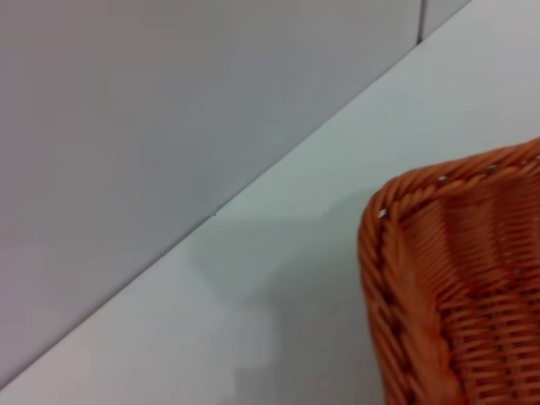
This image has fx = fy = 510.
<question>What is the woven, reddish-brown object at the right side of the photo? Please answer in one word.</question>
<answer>Basket</answer>
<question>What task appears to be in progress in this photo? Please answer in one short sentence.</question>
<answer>The task is unclear, although the camera appears to be positioned near a woven basket.</answer>
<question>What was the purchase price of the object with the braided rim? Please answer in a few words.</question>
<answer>The photo cannot show that.</answer>
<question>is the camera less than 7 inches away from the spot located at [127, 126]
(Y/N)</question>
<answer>N</answer>
